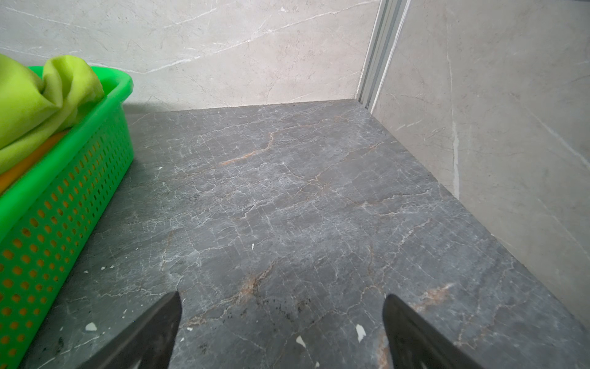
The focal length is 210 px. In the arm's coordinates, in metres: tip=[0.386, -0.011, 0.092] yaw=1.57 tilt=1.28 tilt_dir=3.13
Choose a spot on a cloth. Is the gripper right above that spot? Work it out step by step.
Cloth: pixel (44, 105)
Going straight down, the gripper lands at: (277, 347)
Error right in the picture ≈ -0.168 m
Error up in the picture ≈ 0.111 m
Picture right, in the arm's axes = (cos(yaw), sin(yaw)) = (cos(1.57), sin(1.57)) = (0.001, 1.000)
Picture up, in the arm's axes = (-sin(yaw), cos(yaw)) = (-1.000, 0.001)
Move = error right * picture right + error up * picture up = -0.168 * (0.001, 1.000) + 0.111 * (-1.000, 0.001) = (-0.111, -0.168) m
Target = tip + move = (0.386, -0.011) + (-0.111, -0.168) = (0.275, -0.179) m
Distance to move = sqrt((-0.111)^2 + (-0.168)^2) = 0.201 m
Lined up (within 0.02 m)? 0.201 >= 0.02, so no
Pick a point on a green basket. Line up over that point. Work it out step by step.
Green basket: pixel (52, 206)
Going straight down, the gripper lands at: (277, 347)
Error right in the picture ≈ -0.176 m
Error up in the picture ≈ 0.074 m
Picture right, in the arm's axes = (cos(yaw), sin(yaw)) = (cos(1.57), sin(1.57)) = (0.001, 1.000)
Picture up, in the arm's axes = (-sin(yaw), cos(yaw)) = (-1.000, 0.001)
Move = error right * picture right + error up * picture up = -0.176 * (0.001, 1.000) + 0.074 * (-1.000, 0.001) = (-0.074, -0.176) m
Target = tip + move = (0.386, -0.011) + (-0.074, -0.176) = (0.312, -0.187) m
Distance to move = sqrt((-0.074)^2 + (-0.176)^2) = 0.191 m
Lined up already (within 0.02 m)? 0.191 >= 0.02, so no
